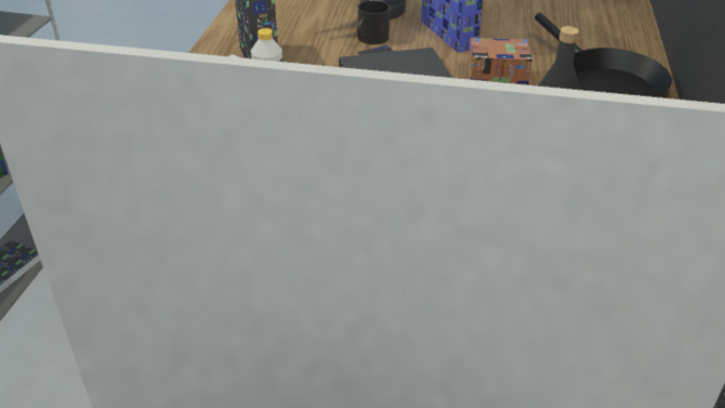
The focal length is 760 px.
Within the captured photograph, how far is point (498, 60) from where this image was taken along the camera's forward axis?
1.670 m

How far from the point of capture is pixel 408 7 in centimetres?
205.9

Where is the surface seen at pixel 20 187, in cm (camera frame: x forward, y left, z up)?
(123.8, 55.1, 2.7)

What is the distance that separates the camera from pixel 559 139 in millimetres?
1000

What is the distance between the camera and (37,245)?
1318 millimetres

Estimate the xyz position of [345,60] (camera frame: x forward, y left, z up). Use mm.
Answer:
(1760, 39, 336)

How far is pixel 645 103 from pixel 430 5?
1.060 meters

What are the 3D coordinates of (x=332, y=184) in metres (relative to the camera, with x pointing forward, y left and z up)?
(1.118, 0.044, 0.029)

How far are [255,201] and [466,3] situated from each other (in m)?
0.874

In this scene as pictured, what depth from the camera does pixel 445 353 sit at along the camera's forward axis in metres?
1.306

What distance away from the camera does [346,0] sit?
2.089 m

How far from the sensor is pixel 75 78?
3.549 feet

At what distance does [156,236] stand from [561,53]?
2.474ft

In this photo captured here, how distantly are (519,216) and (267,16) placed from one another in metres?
0.838

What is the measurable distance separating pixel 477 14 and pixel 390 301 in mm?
865

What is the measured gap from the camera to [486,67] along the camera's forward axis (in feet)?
5.522

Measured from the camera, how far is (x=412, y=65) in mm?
1741
